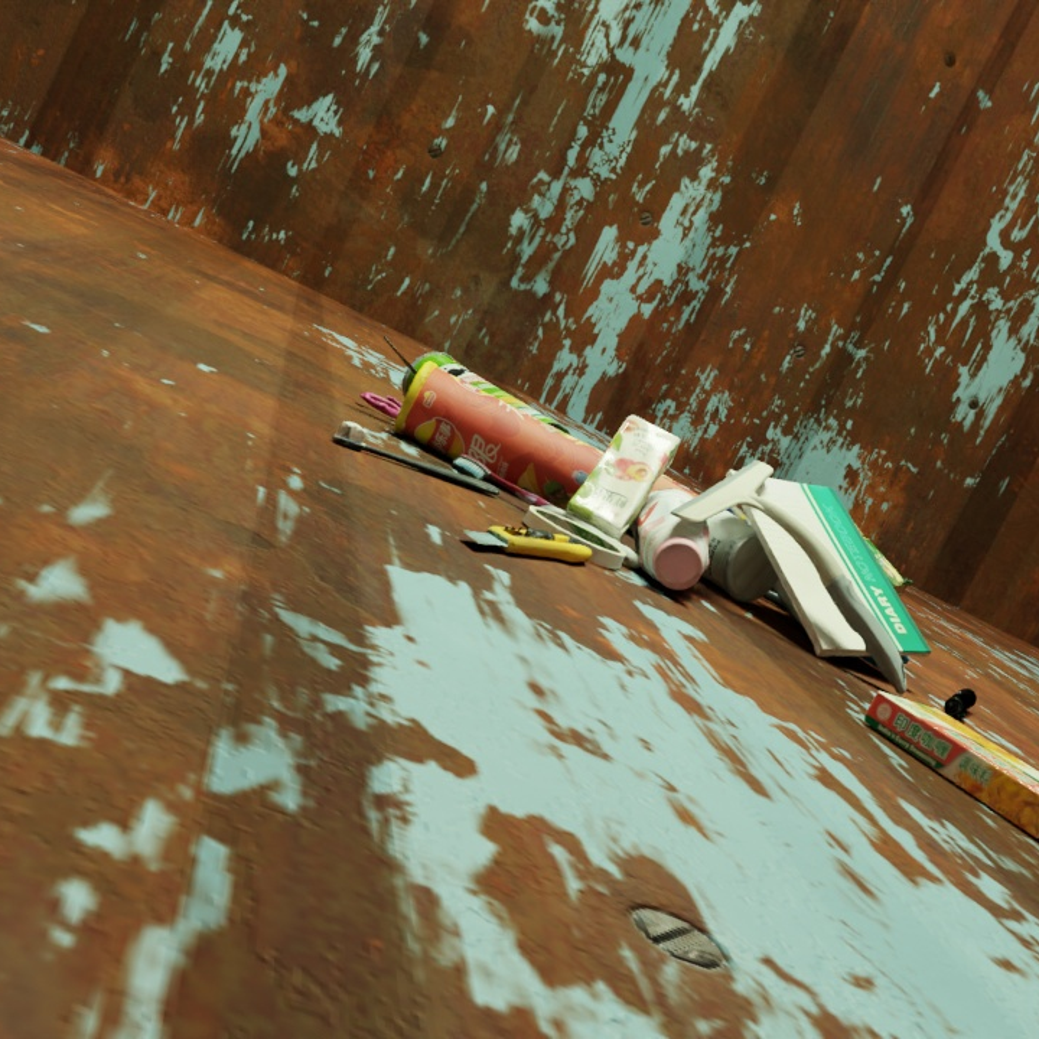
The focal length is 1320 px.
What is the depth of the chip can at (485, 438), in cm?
120.6
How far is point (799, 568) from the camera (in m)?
1.302
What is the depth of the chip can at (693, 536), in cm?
131.6
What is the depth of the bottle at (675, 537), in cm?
113.5
